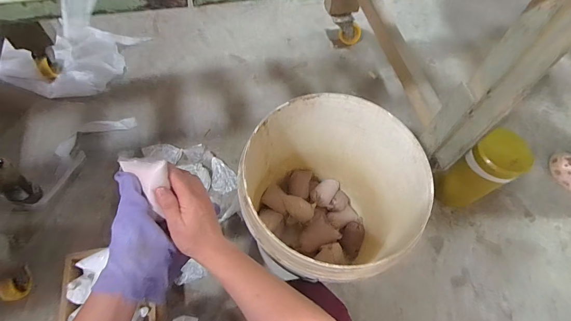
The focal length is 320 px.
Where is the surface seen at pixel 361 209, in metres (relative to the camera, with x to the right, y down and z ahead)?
(0.187, 0.122, 0.798)

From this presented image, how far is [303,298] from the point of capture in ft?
1.349

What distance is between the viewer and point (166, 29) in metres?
1.159

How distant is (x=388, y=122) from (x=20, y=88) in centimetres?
96.1

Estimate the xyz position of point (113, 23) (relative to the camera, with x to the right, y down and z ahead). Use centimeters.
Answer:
(-57.8, -46.1, 108.4)

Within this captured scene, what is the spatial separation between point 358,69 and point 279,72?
273mm

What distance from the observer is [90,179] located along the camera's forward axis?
0.829 m

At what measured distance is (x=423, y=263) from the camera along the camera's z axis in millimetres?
804

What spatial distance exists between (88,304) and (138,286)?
0.176 ft

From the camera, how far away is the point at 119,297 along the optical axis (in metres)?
0.376

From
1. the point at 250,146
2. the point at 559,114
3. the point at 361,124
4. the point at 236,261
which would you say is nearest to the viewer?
the point at 236,261

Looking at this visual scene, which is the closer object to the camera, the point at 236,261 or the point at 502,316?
the point at 236,261

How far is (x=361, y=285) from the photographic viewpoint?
773 millimetres

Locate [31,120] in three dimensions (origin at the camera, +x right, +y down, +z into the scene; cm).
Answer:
(-69.7, -11.1, 88.3)

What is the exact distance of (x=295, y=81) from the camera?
3.445 ft

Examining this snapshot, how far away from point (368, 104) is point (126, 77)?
0.782m

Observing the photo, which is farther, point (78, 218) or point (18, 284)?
point (78, 218)

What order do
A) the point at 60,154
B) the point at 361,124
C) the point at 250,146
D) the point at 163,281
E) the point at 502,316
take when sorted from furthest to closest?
the point at 60,154
the point at 502,316
the point at 361,124
the point at 250,146
the point at 163,281

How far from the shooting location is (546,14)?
0.409 m

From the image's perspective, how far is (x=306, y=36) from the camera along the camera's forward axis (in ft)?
3.802

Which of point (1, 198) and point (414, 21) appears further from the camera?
point (414, 21)

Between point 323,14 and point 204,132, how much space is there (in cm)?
69.7

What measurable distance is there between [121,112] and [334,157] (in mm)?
637
